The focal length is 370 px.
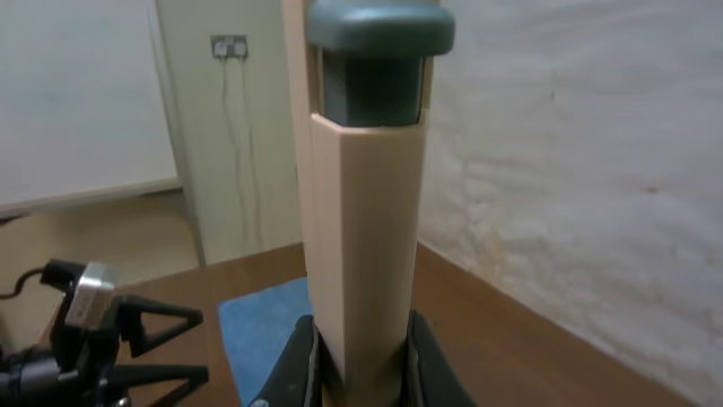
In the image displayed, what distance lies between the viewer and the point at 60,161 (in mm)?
1191

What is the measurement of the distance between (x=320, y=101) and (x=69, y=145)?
1.478 metres

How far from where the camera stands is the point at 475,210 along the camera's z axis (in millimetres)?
749

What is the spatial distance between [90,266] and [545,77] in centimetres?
61.9

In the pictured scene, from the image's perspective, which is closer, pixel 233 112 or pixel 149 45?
pixel 149 45

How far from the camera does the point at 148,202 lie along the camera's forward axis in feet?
4.628

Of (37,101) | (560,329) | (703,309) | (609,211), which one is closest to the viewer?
(703,309)

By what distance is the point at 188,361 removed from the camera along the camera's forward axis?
588mm

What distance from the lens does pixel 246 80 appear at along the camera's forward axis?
60.85 inches

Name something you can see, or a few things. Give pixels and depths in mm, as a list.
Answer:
- pipette (364,226): 65 mm

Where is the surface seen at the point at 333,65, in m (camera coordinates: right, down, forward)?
(-0.004, -0.021, 0.056)

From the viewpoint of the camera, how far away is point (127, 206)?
1375 mm

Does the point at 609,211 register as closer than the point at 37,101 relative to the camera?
Yes

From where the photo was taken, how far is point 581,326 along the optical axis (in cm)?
57.4

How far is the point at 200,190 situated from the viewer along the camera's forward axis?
1.555 m

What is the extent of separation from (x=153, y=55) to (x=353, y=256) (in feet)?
4.824

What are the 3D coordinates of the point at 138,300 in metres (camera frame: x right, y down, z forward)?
(-0.232, 0.099, 0.386)

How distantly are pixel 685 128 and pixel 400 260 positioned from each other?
514 mm
